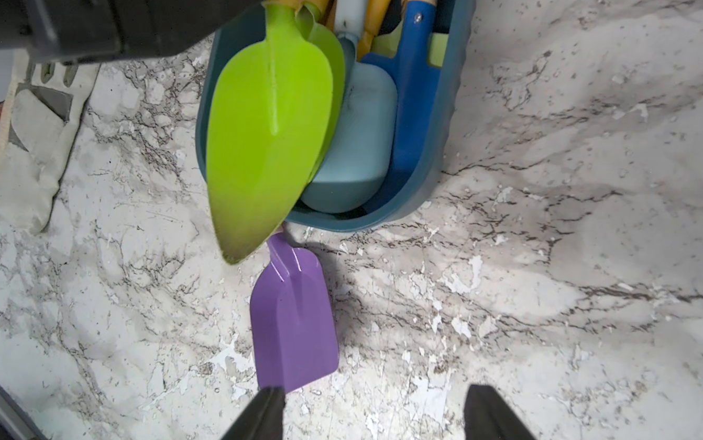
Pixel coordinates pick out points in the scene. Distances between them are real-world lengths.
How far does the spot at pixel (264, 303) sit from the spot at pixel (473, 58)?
~21.8cm

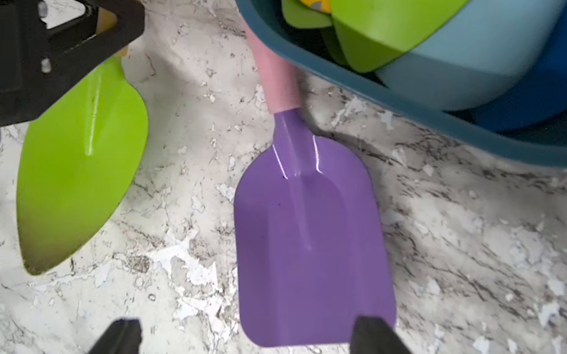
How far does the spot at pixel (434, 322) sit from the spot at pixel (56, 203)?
~18.8cm

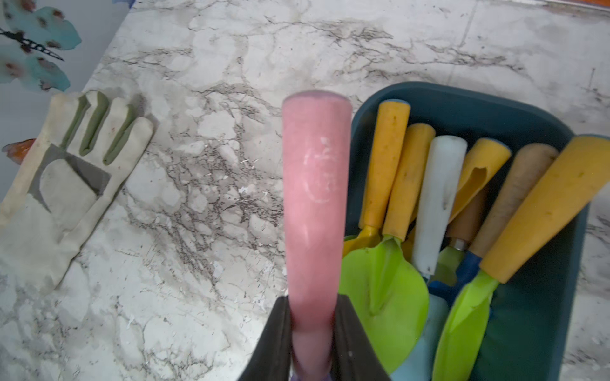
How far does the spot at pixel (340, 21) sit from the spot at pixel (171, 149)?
~27.8cm

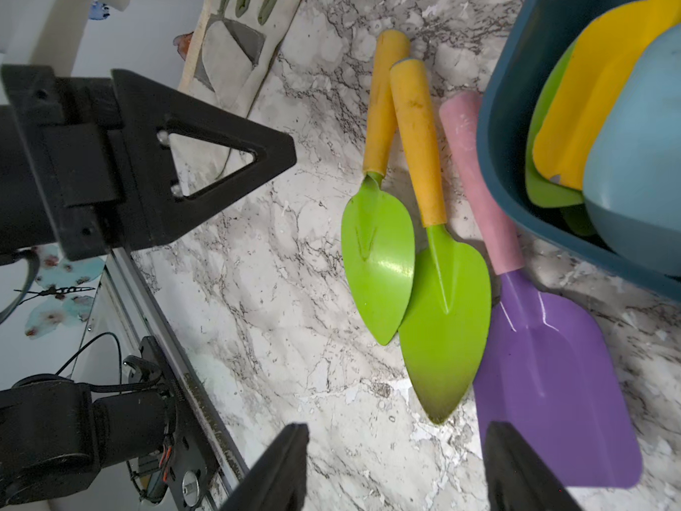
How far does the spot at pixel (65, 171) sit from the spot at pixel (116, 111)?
~2.8cm

